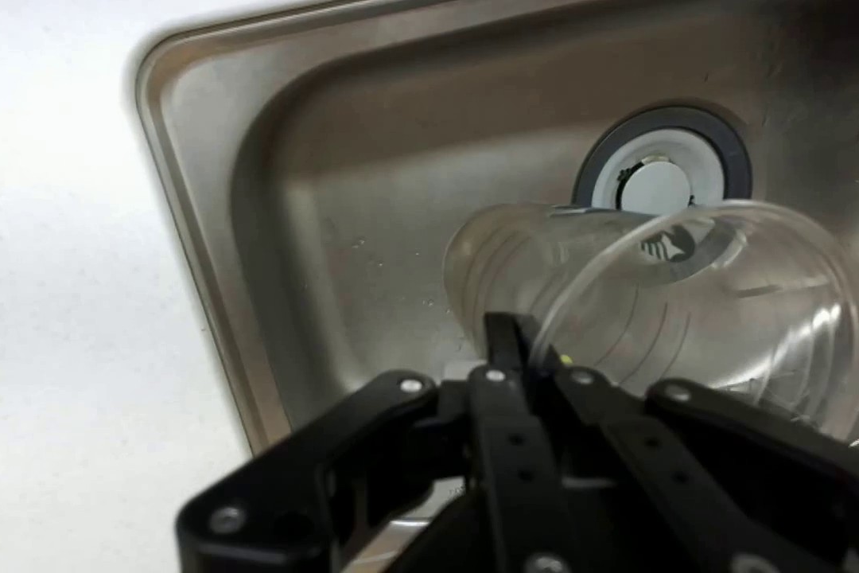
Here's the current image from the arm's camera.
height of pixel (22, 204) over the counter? 0 millimeters
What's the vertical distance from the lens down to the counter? 359 millimeters
